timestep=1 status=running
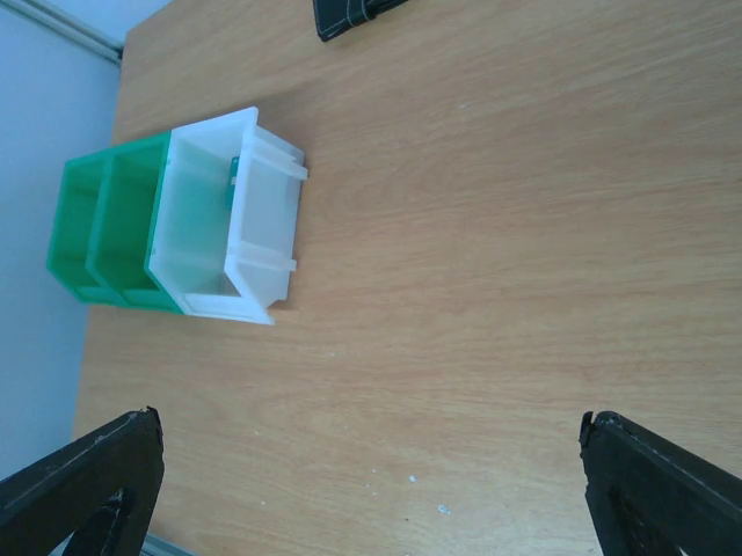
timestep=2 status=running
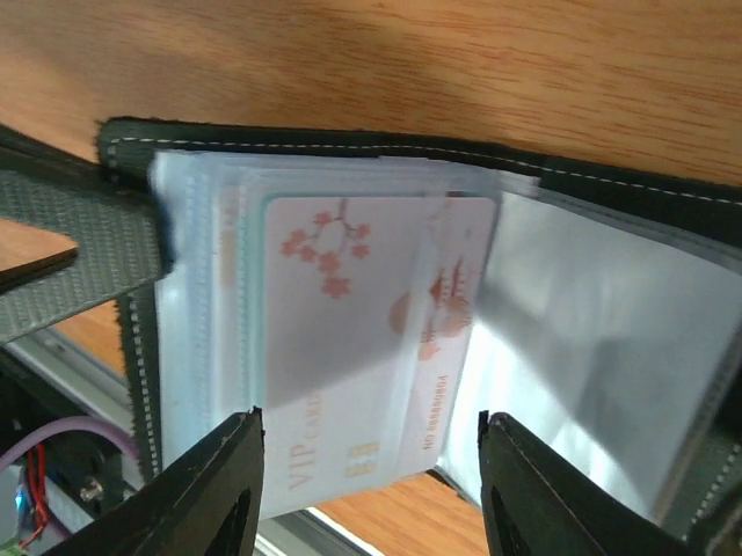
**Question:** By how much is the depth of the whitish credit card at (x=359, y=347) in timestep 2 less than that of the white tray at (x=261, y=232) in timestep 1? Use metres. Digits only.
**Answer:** 0.284

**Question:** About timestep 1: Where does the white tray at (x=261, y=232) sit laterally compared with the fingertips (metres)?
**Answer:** left by 0.095

